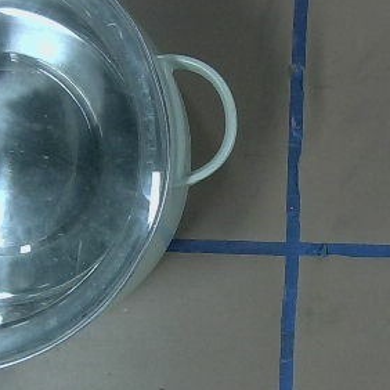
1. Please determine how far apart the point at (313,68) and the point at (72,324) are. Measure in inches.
It's about 10.0 inches.
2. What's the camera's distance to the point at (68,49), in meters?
0.419 meters, roughly.
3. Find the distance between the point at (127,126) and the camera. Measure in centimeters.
Its depth is about 41.2 centimeters.
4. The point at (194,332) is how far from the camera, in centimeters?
I'd say 47.5 centimeters.
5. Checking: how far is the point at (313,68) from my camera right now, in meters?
Approximately 0.467 meters.
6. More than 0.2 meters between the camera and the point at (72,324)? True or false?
true
